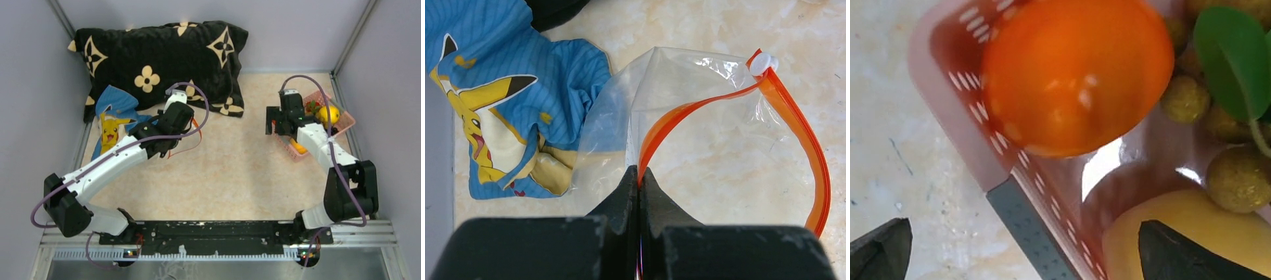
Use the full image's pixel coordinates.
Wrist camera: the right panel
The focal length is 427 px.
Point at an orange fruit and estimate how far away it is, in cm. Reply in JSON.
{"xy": [1077, 66], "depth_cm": 15.0}
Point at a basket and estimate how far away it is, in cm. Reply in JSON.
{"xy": [949, 39], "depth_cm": 15.9}
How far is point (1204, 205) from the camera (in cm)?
19.0
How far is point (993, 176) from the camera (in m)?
0.157
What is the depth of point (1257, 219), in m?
0.187
